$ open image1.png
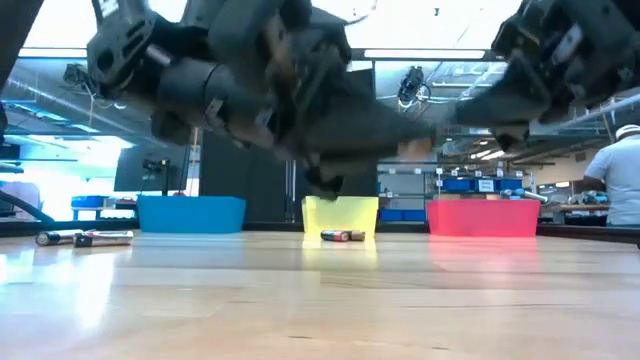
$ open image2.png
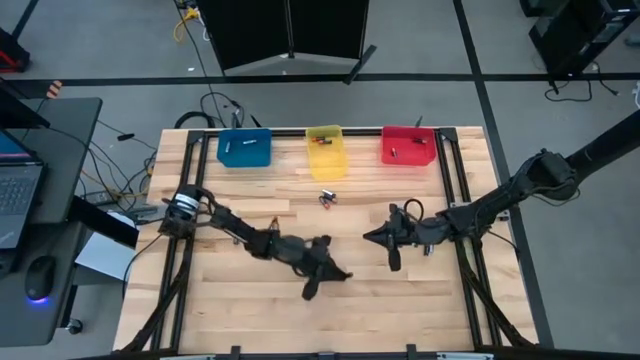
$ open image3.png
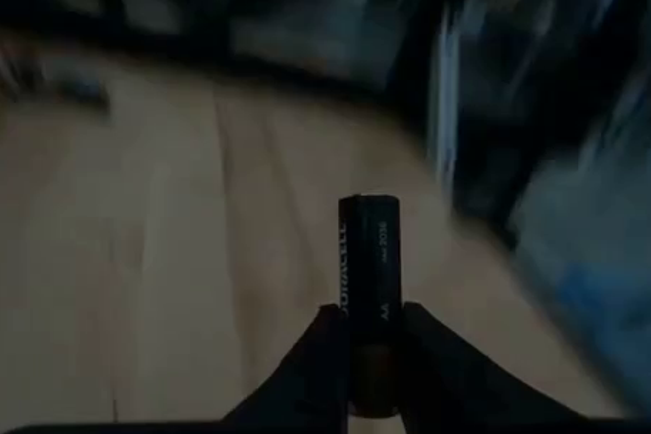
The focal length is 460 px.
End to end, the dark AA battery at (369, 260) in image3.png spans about 5cm.
